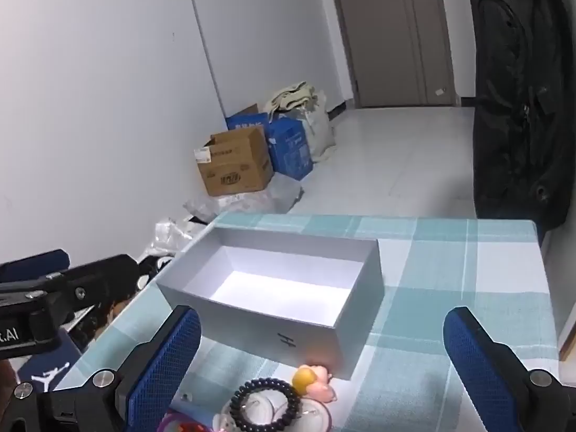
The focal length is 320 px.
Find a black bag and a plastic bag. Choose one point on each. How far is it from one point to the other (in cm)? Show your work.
Black bag: pixel (523, 130), depth: about 37.3 cm
Plastic bag: pixel (278, 197), depth: about 128.5 cm
Offset in the image plane: about 45.8 cm
Depth offset = 128.5 - 37.3 = 91.2 cm
Total distance = sqrt(offset in the image plane^2 + depth offset^2) = sqrt(45.8^2 + 91.2^2) = 102.1 cm
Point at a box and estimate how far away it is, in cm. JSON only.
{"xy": [289, 299], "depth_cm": 30.9}
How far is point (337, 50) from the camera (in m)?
2.36
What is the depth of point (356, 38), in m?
2.28
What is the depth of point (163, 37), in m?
1.05
